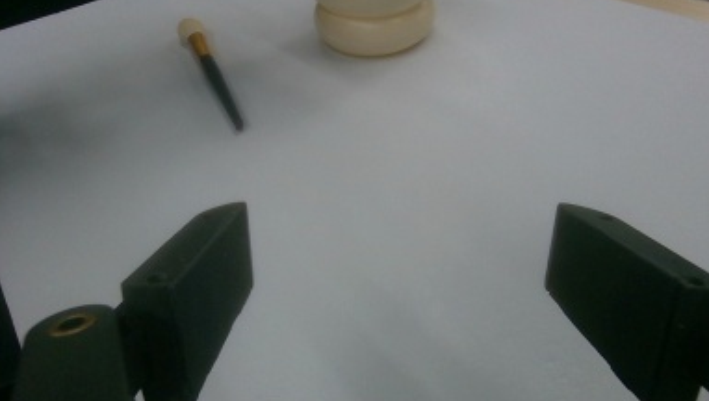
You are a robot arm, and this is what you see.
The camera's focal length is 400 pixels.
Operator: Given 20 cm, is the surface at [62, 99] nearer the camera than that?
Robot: No
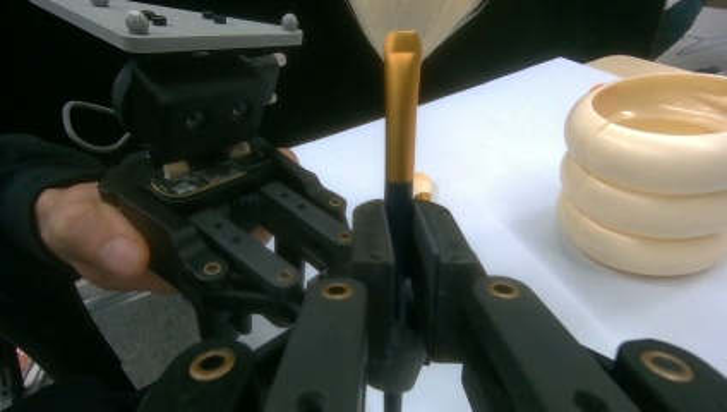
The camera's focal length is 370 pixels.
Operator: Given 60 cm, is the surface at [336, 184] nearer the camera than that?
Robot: Yes
